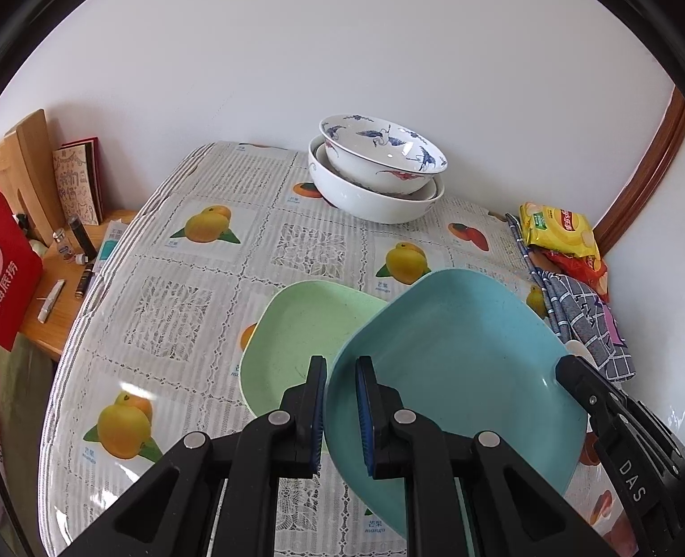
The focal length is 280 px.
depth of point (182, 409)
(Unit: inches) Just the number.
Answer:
6.9
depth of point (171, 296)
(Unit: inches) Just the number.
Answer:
9.2
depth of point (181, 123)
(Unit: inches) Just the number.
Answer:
15.6
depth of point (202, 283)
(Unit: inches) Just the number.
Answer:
9.9
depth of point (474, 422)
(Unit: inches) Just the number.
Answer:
4.8
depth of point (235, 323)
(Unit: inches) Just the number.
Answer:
9.3
